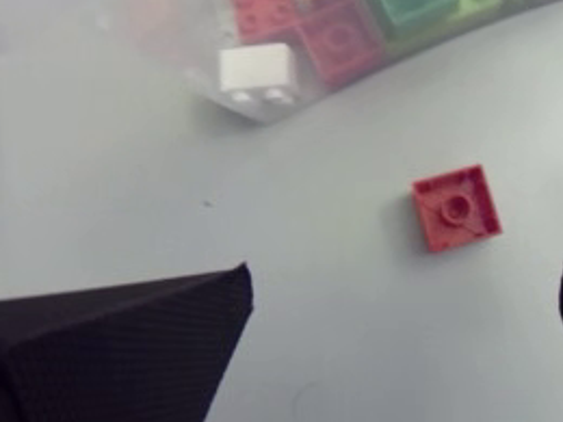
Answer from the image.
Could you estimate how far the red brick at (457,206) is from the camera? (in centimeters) Roughly 20.5 cm
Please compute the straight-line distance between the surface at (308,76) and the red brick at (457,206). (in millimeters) Roughly 87 mm
